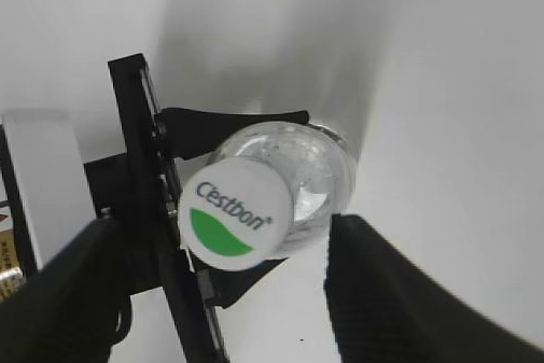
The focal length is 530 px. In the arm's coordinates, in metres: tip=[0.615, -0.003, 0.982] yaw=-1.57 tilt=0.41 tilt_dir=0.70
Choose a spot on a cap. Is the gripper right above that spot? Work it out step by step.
Cap: at (235, 210)
Going straight down, the gripper lands at: (253, 220)
Gap right in the picture ≈ -0.006 m
Gap up in the picture ≈ 0.003 m
Picture right, in the arm's axes = (cos(yaw), sin(yaw)) = (cos(-1.57), sin(-1.57)) = (0.001, -1.000)
Picture up, in the arm's axes = (-sin(yaw), cos(yaw)) = (1.000, 0.001)
Move = gap right · picture right + gap up · picture up = -0.006 · (0.001, -1.000) + 0.003 · (1.000, 0.001) = (0.003, 0.006) m
Target = tip + move = (0.615, -0.003) + (0.003, 0.006) = (0.618, 0.003) m
Distance to move = √(0.003² + 0.006²) = 0.007 m
Lined up (within 0.02 m)? 0.007 < 0.02, so yes
